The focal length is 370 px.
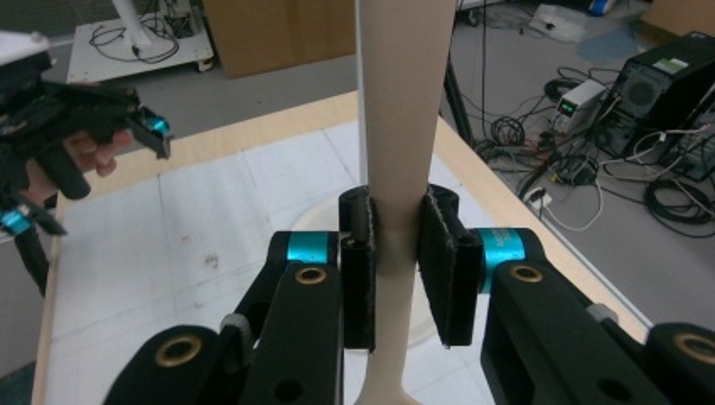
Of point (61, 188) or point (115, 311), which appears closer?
point (61, 188)

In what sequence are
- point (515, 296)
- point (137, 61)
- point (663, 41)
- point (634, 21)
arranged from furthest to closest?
point (634, 21), point (663, 41), point (137, 61), point (515, 296)

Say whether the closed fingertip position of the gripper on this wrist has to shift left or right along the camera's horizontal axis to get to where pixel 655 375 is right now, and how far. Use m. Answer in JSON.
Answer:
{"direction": "right", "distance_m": 0.034}

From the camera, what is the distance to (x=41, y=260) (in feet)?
1.452

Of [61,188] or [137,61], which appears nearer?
[61,188]

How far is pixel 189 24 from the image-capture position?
78.44 inches

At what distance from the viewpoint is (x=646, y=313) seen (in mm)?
1072

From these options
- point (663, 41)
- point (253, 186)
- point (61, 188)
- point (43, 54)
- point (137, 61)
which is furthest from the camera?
point (663, 41)

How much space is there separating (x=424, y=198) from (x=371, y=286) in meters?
0.029

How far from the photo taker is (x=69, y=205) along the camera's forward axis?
1.635 ft

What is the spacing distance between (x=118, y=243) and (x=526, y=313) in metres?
0.513

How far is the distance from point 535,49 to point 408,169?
7.958 ft

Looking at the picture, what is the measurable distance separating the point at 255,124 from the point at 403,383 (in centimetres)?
46.7

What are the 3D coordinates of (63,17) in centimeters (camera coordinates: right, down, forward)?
(-165.3, -103.6, 204.9)

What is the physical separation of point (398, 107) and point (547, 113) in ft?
6.203

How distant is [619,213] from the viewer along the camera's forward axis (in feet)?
4.291

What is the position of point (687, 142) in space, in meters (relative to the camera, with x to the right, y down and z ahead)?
(1.210, -0.217, 1.335)

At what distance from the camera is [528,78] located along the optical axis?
1909 mm

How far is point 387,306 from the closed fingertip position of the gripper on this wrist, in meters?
0.028

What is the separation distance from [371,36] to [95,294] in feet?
1.555

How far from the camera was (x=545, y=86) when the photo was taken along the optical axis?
73.00 inches

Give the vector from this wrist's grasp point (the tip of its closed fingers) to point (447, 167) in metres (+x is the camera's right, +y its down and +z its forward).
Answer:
(0.123, -0.056, 0.423)

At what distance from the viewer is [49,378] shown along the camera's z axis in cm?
35.3

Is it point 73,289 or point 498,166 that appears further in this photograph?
point 498,166

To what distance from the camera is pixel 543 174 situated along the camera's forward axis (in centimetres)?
142.8

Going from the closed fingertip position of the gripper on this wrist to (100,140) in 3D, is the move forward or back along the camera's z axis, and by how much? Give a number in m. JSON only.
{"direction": "forward", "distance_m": 0.214}

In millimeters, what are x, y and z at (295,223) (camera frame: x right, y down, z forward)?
(-76, 27, 457)
